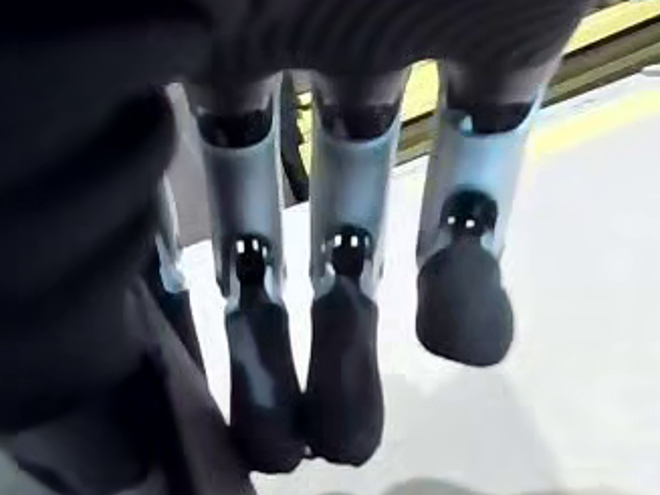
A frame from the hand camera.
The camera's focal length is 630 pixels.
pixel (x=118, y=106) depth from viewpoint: 2.5 inches
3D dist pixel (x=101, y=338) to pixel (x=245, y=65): 1.6 inches
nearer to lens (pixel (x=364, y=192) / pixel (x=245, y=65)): Pixel (x=245, y=65)
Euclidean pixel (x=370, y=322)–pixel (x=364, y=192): 1.0 inches
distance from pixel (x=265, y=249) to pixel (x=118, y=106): 2.4 inches
